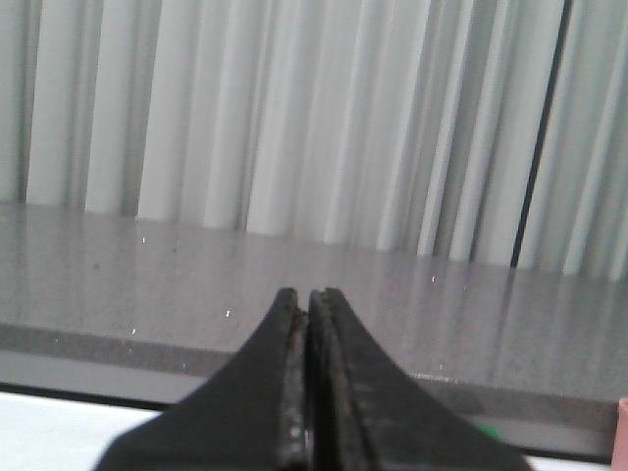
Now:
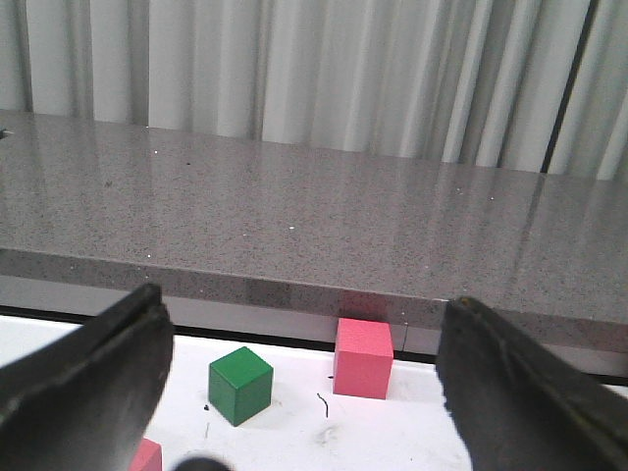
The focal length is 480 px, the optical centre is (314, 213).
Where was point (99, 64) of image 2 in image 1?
[96, 158]
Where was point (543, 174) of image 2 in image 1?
[513, 268]
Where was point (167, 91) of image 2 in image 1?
[158, 184]
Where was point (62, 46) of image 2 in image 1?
[62, 142]
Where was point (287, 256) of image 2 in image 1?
hidden
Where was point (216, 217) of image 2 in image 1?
[200, 297]
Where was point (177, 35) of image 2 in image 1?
[172, 135]
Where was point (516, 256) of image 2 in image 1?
[490, 338]
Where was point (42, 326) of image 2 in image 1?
[18, 404]
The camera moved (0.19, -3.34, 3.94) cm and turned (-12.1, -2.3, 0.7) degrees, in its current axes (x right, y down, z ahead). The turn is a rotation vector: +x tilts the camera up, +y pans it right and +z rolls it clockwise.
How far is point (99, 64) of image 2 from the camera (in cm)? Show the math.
Same point in image 1: (96, 158)
Lens distortion: small
Corrected for the turn = (96, 158) rotated by (12.1, 2.3, -0.7) degrees = (108, 56)
Disparity in x = 108 - 99 = 9 px, too small to triangulate
Depth by eye ~ 110.3 cm
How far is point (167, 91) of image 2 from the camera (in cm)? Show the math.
Same point in image 1: (158, 184)
Lens distortion: small
Corrected for the turn = (158, 184) rotated by (12.1, 2.3, -0.7) degrees = (173, 82)
Disparity in y = 82 - 91 = -9 px, too small to triangulate
Depth by eye ~ 112.3 cm
